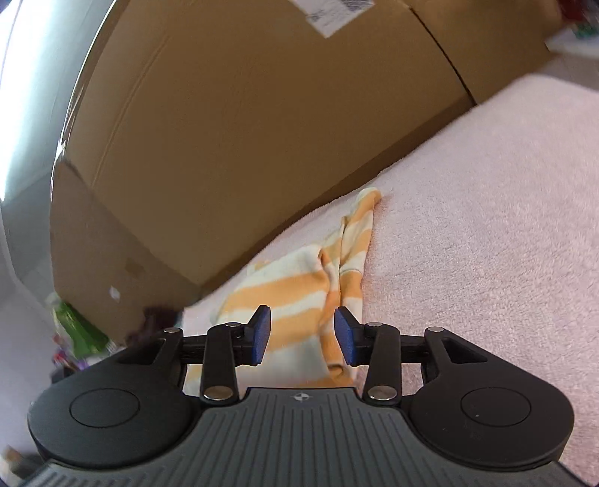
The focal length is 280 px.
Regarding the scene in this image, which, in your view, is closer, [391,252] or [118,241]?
[391,252]

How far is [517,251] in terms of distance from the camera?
126 millimetres

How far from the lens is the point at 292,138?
1.259 feet

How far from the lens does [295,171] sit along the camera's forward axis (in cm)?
42.0

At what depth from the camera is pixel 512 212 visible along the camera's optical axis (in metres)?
0.145

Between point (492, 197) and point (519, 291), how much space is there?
85 mm

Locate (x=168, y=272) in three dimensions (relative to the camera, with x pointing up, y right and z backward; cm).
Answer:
(-5.9, -33.6, -63.2)

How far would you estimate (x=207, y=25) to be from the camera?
281 mm

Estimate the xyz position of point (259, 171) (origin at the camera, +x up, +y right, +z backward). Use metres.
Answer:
(0.122, -0.071, -0.429)

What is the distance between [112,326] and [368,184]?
47.03 inches

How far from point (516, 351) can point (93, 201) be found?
755mm

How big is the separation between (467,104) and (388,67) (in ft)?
0.401

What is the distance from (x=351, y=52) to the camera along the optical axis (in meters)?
0.288

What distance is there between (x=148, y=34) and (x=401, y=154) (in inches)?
17.45

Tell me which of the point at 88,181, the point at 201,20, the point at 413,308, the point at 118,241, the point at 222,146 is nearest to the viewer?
the point at 413,308

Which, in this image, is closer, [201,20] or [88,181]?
[201,20]

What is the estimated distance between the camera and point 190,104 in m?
0.363

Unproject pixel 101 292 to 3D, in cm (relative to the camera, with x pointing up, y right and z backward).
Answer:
(-15.6, -72.4, -79.9)

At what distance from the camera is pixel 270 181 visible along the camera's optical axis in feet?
1.438

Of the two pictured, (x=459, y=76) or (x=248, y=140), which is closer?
(x=459, y=76)

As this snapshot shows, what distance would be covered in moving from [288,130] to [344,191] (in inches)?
5.11

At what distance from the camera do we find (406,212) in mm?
246

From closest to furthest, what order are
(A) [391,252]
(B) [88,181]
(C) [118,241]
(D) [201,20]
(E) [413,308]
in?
(E) [413,308]
(A) [391,252]
(D) [201,20]
(B) [88,181]
(C) [118,241]
